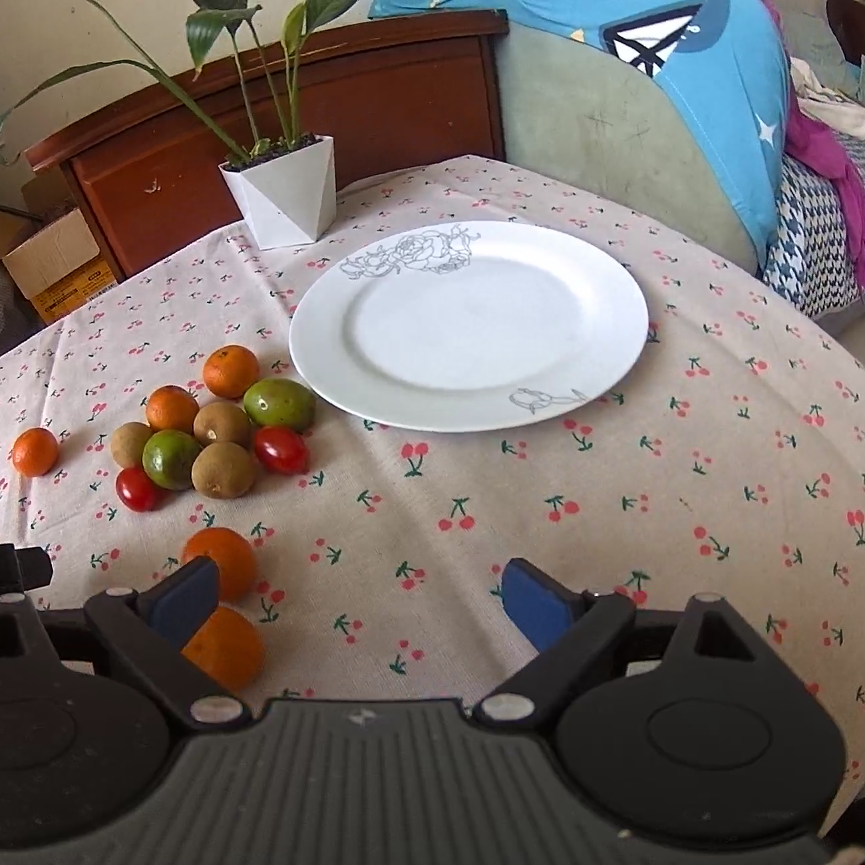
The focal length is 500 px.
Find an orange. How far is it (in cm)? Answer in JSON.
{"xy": [233, 553], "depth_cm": 18.2}
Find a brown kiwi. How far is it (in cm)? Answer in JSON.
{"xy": [221, 472], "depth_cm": 21.1}
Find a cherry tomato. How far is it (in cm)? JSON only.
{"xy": [281, 448], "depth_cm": 22.0}
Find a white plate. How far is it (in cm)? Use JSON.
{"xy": [458, 325], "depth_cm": 26.8}
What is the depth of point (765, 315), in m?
0.22
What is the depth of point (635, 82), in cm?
27.7
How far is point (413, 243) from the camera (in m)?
0.33
